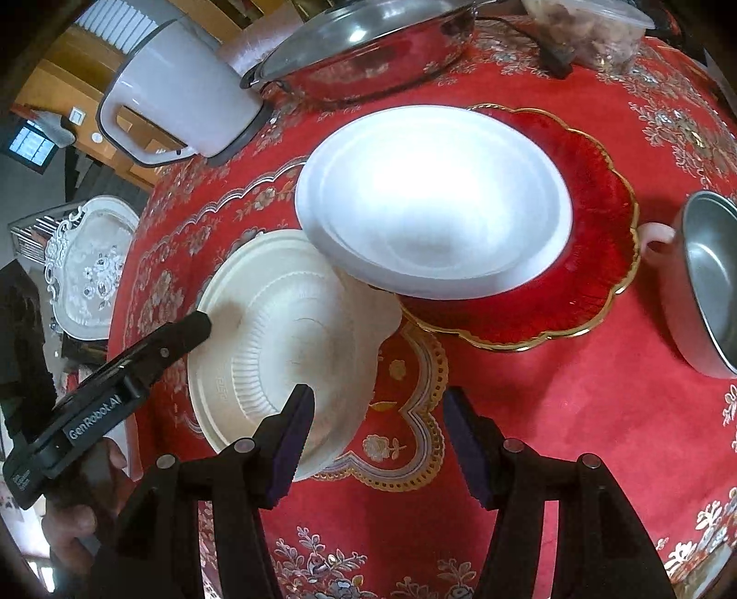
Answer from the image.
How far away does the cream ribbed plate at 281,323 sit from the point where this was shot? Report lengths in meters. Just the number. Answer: 0.192
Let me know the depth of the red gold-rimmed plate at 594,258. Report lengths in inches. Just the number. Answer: 4.2
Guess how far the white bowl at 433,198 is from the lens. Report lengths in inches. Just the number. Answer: 5.6
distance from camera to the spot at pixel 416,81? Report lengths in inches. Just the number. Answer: 8.1
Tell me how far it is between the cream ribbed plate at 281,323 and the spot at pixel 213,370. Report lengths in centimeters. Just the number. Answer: 6.2
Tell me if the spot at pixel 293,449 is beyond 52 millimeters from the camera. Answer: yes
